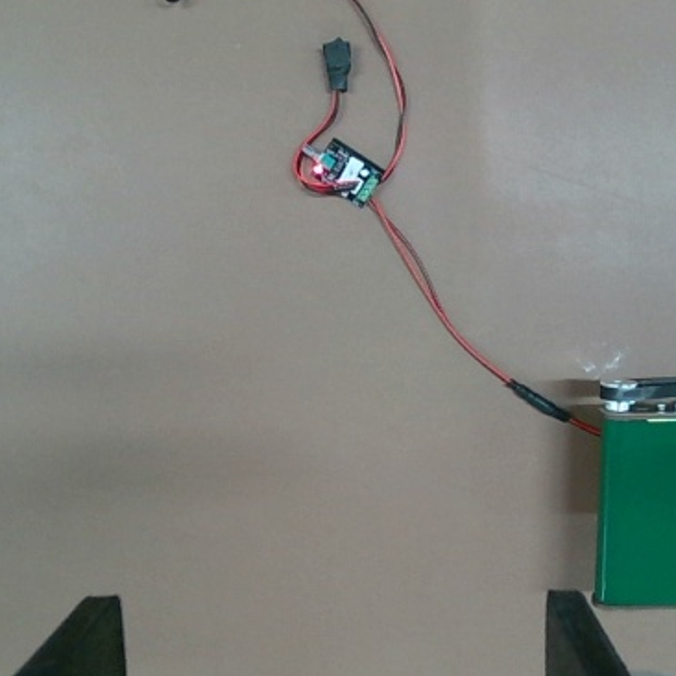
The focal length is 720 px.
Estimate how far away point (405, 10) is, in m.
0.559
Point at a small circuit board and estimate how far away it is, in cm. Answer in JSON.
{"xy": [338, 165], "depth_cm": 56.4}
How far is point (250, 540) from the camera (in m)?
0.611
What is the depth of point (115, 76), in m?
0.558
